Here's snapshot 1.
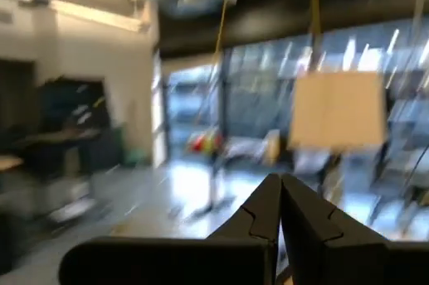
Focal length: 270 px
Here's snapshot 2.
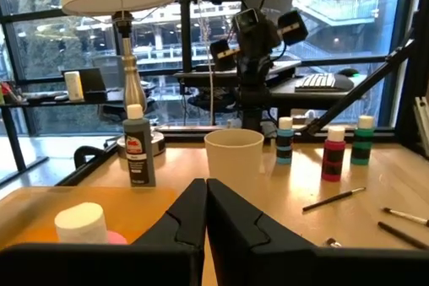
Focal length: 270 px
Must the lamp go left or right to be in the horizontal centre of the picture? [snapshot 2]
right

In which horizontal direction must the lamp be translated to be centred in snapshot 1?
left

